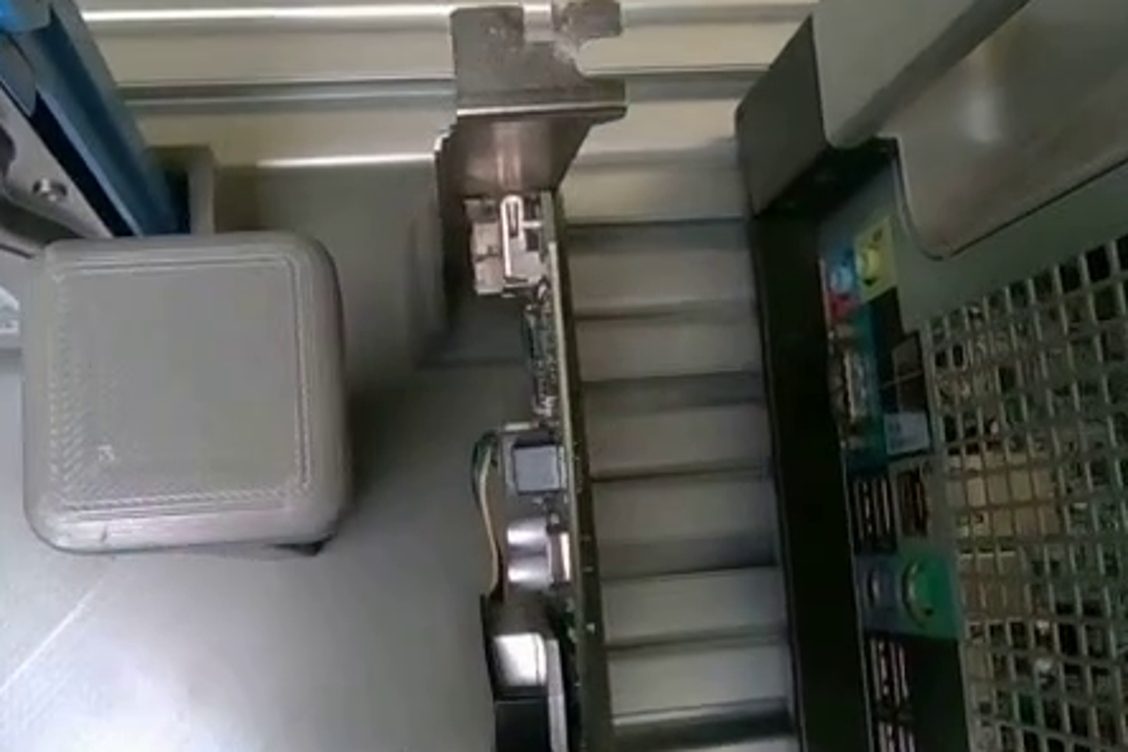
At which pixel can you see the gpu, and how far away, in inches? (542, 529), 6 in
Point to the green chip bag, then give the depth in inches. not found
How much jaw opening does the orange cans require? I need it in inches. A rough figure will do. orange cans not visible
